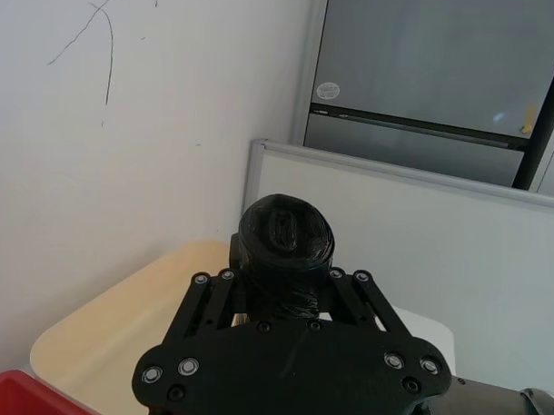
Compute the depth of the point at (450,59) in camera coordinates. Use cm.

96.1 cm

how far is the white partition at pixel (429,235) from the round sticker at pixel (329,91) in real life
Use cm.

52.1 cm

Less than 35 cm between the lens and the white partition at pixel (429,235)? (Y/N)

N

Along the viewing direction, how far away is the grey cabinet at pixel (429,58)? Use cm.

97.1 cm

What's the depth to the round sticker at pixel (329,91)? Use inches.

41.4 in

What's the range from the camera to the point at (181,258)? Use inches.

25.0 in

